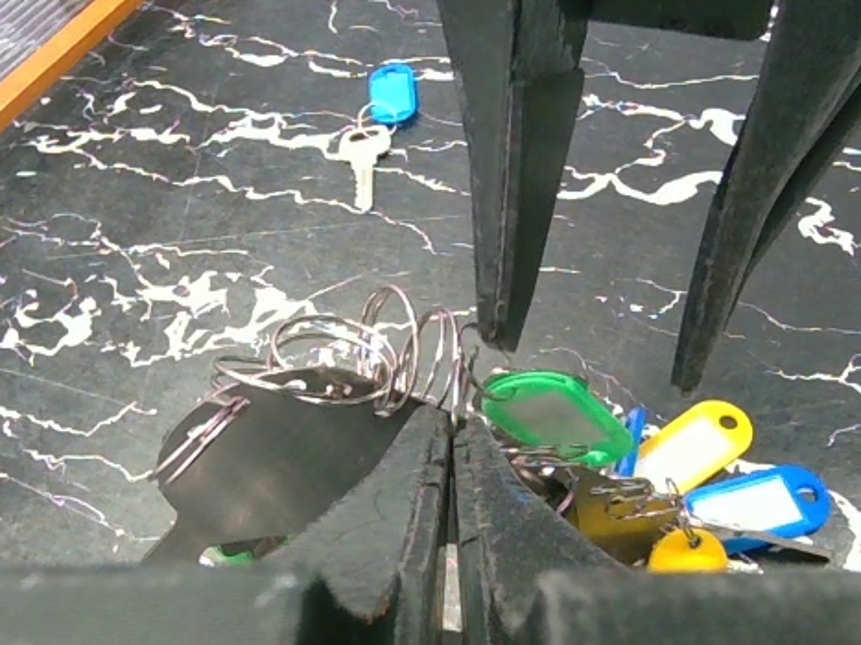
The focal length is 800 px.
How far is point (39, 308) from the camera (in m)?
0.339
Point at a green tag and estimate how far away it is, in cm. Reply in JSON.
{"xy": [544, 408], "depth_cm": 17.1}
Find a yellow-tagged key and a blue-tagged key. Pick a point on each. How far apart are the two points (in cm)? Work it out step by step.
Yellow-tagged key: at (708, 435), depth ≈ 25.9 cm
Blue-tagged key: at (393, 83), depth ≈ 38.9 cm
Gap in the image plane ≈ 19.2 cm
Depth gap = 38.9 - 25.9 = 13.0 cm
Total distance = √(gap in the image plane² + depth gap²) = √(19.2² + 13.0²) = 23.2 cm
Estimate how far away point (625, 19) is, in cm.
17.3
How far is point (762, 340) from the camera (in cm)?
28.3
